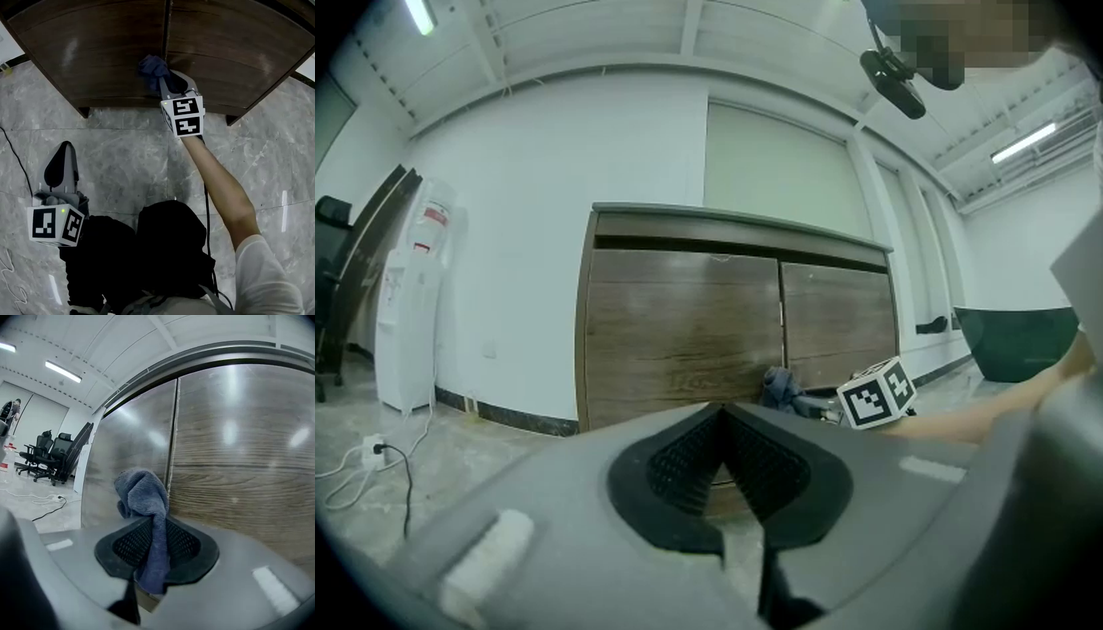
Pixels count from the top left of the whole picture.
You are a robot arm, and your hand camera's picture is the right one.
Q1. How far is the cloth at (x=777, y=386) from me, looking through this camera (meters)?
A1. Maybe 0.320 m.

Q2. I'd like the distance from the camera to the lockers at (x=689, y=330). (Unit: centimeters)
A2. Estimated at 34.3 cm.

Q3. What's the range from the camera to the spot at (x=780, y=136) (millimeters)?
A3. Estimated at 1333 mm.

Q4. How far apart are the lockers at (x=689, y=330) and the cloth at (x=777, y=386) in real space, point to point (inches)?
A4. The distance is about 7.0 in.

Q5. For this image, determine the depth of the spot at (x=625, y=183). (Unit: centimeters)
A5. That's 88.3 cm.

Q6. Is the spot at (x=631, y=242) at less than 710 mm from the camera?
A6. yes

